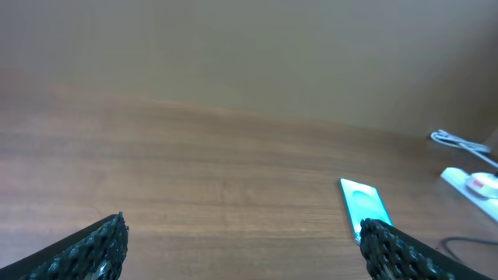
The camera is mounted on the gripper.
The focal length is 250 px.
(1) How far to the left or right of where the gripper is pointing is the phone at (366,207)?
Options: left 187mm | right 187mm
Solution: right 187mm
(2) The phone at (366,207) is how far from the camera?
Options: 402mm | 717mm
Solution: 402mm
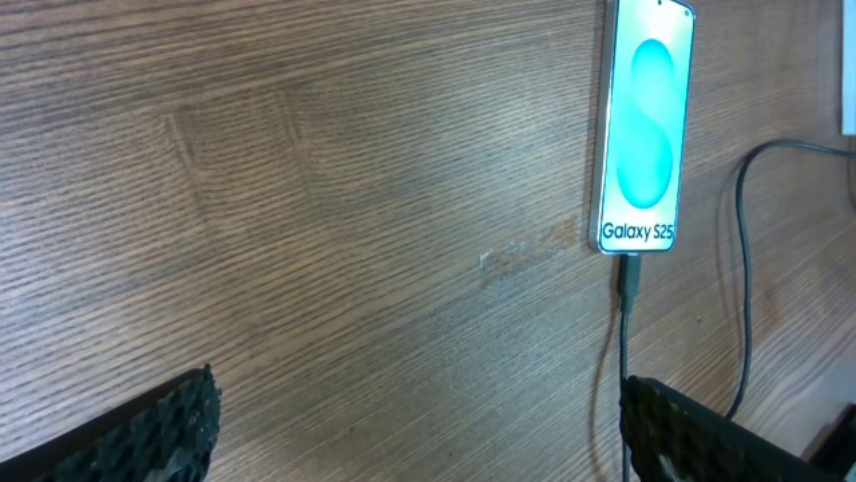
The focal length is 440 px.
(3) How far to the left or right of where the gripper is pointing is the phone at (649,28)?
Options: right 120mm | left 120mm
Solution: right 120mm
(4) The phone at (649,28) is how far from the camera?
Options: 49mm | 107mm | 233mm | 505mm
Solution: 233mm
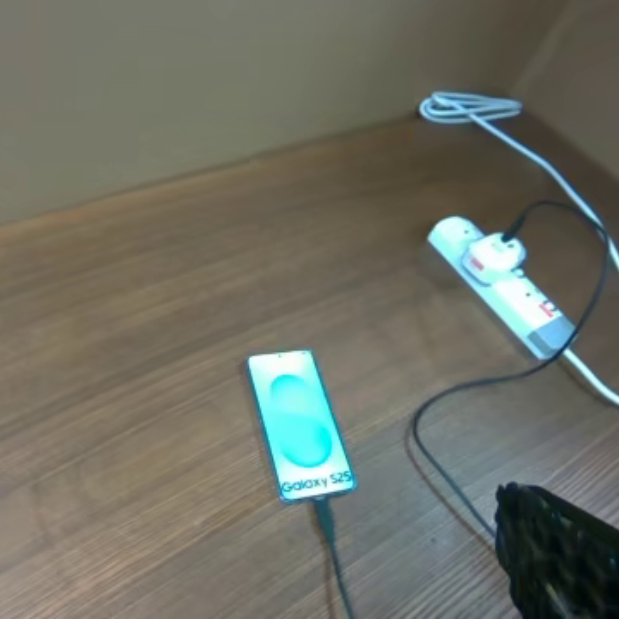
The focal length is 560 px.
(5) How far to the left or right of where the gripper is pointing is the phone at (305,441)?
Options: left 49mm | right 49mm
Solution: right 49mm
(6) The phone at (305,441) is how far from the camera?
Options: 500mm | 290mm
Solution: 500mm
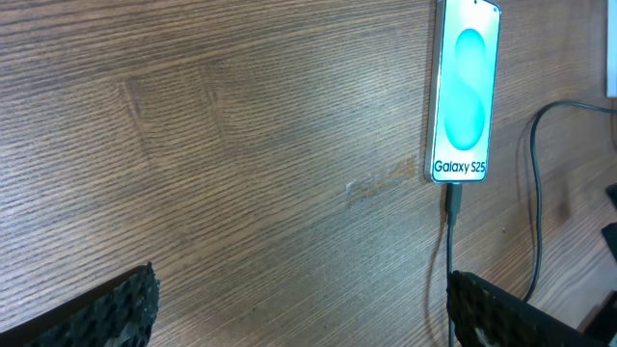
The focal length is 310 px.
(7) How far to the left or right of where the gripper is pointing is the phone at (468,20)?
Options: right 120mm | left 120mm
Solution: right 120mm
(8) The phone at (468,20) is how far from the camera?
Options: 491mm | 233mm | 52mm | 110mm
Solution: 233mm
